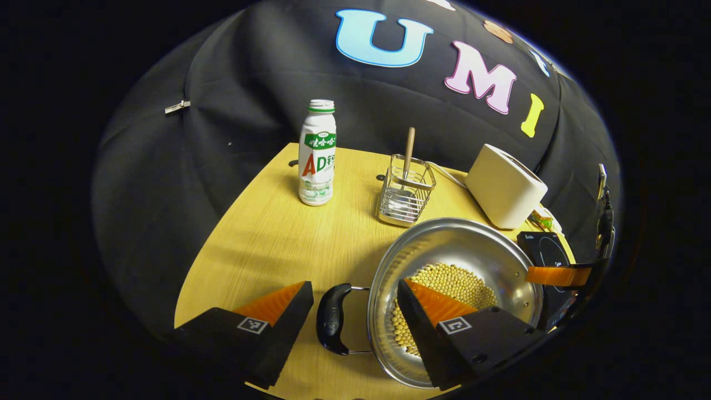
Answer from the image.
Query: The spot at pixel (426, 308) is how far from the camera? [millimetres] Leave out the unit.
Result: 94
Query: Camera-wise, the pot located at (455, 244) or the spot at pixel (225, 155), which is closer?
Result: pot located at (455, 244)
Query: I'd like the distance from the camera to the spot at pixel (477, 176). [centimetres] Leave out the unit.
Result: 42.8
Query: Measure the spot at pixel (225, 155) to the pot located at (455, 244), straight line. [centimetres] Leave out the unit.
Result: 74.8
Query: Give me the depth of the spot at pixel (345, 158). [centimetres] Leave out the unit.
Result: 50.3
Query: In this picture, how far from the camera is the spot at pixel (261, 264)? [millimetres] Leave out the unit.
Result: 202
